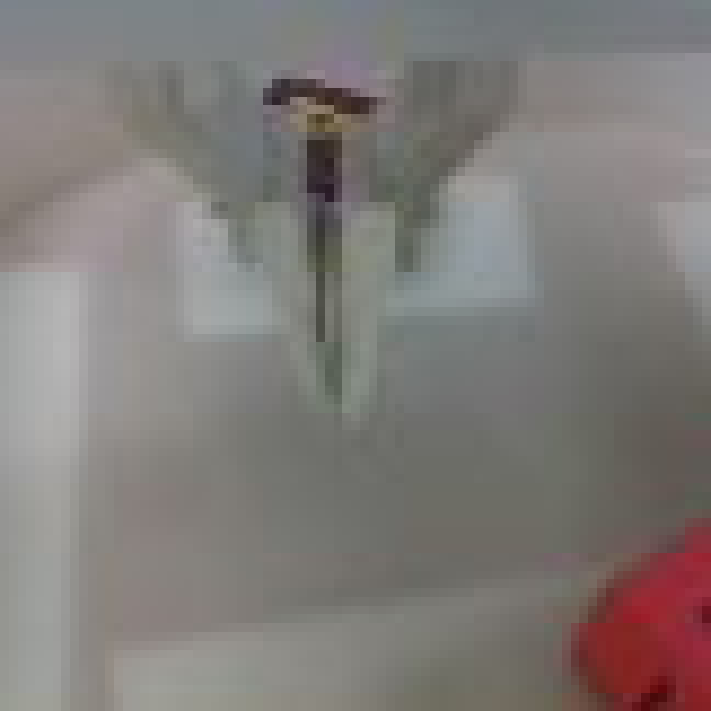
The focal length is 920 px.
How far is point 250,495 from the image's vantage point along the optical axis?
205 millimetres

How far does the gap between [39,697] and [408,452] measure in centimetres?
9.1

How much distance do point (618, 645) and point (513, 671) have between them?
0.027m

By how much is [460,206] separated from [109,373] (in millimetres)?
108

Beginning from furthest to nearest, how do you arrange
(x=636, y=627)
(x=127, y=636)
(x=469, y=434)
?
(x=469, y=434) > (x=127, y=636) > (x=636, y=627)

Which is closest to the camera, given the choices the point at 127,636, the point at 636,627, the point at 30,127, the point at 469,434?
the point at 636,627

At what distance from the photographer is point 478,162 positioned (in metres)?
0.275

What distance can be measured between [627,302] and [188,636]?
0.449 ft

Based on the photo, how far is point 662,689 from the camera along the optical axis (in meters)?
0.155

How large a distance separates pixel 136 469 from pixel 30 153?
115 mm

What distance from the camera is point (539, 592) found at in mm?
191

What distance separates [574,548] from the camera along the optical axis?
0.647 feet

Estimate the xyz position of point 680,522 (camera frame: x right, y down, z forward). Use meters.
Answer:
(0.070, 0.036, 0.201)

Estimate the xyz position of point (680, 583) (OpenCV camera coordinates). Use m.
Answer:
(0.054, 0.038, 0.155)

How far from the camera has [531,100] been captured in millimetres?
280

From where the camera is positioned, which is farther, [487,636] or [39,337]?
[39,337]

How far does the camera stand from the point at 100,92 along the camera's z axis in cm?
27.8

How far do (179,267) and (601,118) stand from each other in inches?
5.39

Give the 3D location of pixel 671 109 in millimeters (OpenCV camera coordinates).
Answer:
(95, -74, 281)

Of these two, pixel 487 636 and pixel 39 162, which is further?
pixel 39 162

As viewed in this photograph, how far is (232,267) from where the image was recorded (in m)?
0.249

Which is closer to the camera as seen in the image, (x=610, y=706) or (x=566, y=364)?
(x=610, y=706)

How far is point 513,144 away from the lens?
0.279m
